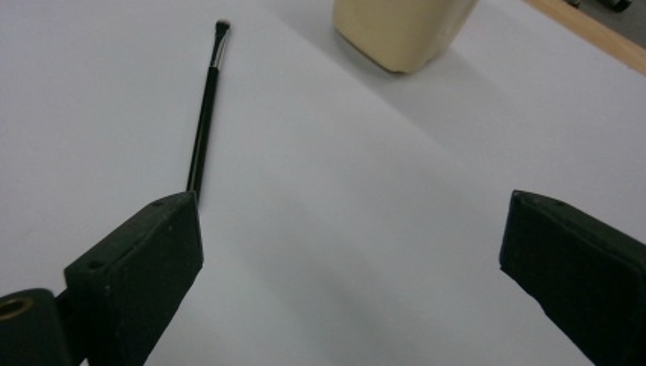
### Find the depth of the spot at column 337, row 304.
around 16.4 centimeters

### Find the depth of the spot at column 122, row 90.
around 20.3 centimeters

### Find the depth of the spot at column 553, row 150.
around 23.9 centimeters

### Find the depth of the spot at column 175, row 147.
around 19.1 centimeters

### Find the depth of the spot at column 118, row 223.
around 16.4 centimeters

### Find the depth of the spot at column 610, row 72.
around 29.7 centimeters

